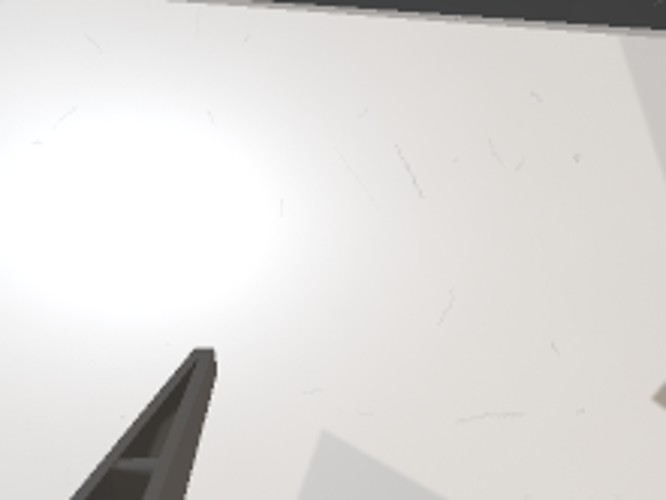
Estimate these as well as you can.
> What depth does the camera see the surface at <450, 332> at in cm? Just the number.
20.4
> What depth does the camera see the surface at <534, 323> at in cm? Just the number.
19.4
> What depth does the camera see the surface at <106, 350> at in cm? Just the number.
25.6
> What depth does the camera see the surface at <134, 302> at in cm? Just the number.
25.2
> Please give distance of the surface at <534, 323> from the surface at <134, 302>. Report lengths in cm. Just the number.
10.8
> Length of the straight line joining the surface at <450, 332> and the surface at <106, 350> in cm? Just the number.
9.9
